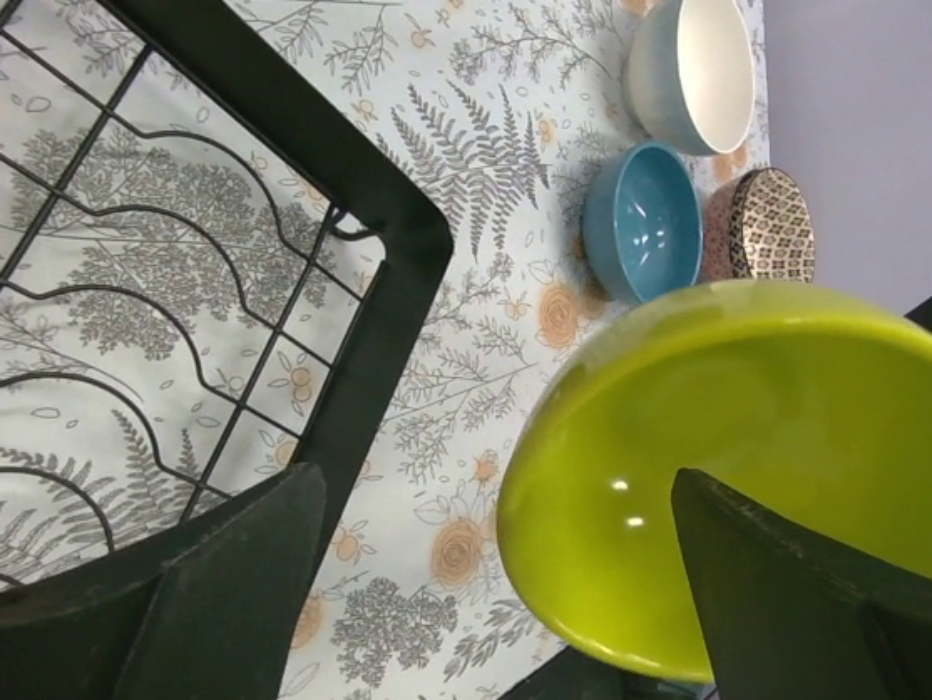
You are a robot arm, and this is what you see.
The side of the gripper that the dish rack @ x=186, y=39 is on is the left.
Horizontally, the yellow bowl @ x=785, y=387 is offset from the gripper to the right.
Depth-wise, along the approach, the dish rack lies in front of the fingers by 6.6 inches.
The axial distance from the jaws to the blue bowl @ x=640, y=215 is 13.3 inches.
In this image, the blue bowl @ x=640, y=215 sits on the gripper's right.
